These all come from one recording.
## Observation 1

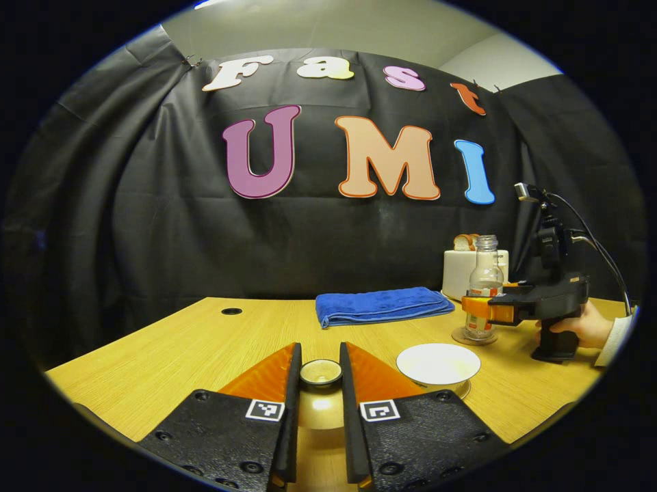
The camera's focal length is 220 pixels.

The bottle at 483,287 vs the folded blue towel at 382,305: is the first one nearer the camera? yes
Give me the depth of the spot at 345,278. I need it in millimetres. As far as I can tell, the spot at 345,278 is 642 mm from the camera.
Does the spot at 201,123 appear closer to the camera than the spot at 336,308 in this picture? no
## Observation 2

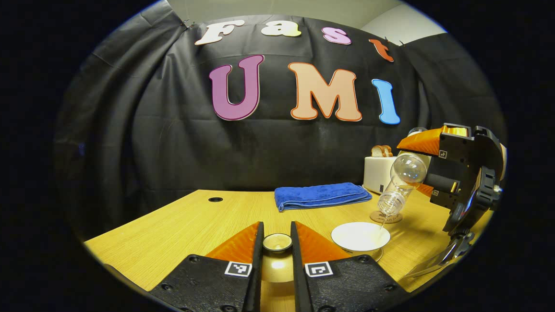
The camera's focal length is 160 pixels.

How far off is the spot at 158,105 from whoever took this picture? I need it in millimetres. The spot at 158,105 appears at a camera distance of 507 mm.
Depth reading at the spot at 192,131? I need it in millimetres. The scene depth at the spot at 192,131 is 596 mm.
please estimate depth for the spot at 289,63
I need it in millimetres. Relative to the camera, the spot at 289,63 sits at a depth of 606 mm.
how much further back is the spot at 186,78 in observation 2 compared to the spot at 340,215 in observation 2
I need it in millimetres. Along the optical axis, the spot at 186,78 in observation 2 is offset behind the spot at 340,215 in observation 2 by 191 mm.
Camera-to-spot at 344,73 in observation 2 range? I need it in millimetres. The z-distance from the camera to the spot at 344,73 in observation 2 is 616 mm.
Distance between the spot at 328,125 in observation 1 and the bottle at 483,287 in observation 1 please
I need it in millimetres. Measured in 3D, the distance from the spot at 328,125 in observation 1 to the bottle at 483,287 in observation 1 is 663 mm.
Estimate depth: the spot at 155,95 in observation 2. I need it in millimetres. The camera sees the spot at 155,95 in observation 2 at a depth of 491 mm.
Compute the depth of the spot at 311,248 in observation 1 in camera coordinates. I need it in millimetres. The image puts the spot at 311,248 in observation 1 at a depth of 632 mm.
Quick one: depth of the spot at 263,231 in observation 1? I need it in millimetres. Relative to the camera, the spot at 263,231 in observation 1 sits at a depth of 621 mm.
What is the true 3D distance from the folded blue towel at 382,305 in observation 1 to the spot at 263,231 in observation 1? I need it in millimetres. The Euclidean distance from the folded blue towel at 382,305 in observation 1 to the spot at 263,231 in observation 1 measures 402 mm.
